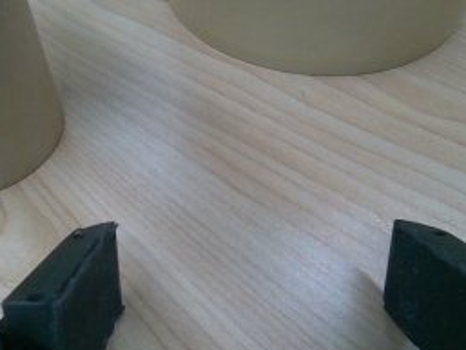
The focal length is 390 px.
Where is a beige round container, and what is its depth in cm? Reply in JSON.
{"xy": [309, 37], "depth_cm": 13.3}
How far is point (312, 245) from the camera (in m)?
0.112
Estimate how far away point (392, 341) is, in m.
0.099
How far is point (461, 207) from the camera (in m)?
0.118
